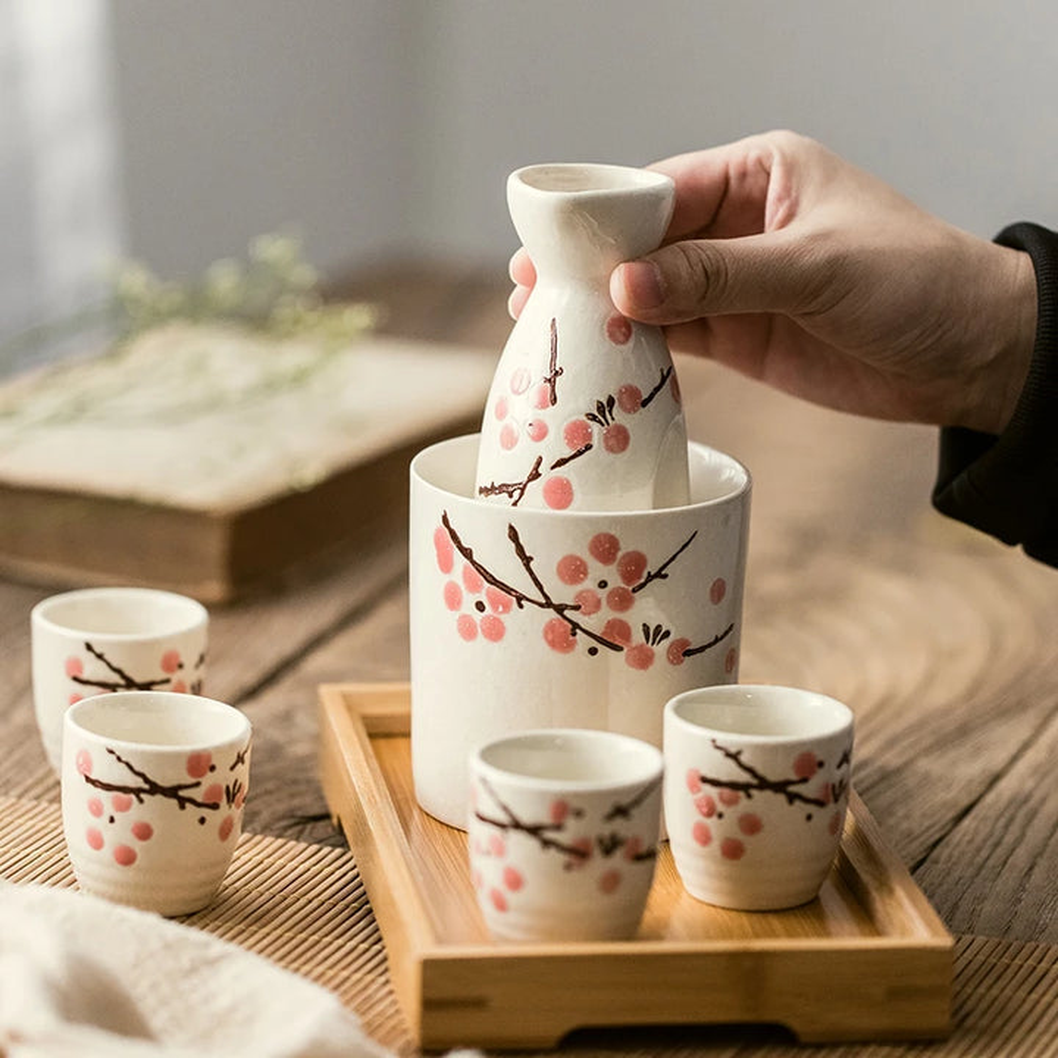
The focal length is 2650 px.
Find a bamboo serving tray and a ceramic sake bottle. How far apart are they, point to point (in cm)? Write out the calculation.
Bamboo serving tray: at (642, 974), depth ≈ 66.6 cm
Ceramic sake bottle: at (584, 353), depth ≈ 74.0 cm
Difference in the image plane ≈ 16.1 cm
Depth difference = 74.0 - 66.6 = 7.4 cm
Distance = √(difference in the image plane² + depth difference²) = √(16.1² + 7.4²) = 17.7 cm
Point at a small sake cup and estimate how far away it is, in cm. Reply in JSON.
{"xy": [756, 791], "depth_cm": 68.6}
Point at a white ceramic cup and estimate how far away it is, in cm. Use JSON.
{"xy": [563, 612], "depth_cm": 73.0}
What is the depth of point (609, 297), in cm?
74.5
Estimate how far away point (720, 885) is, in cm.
70.4
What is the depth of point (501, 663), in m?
0.74
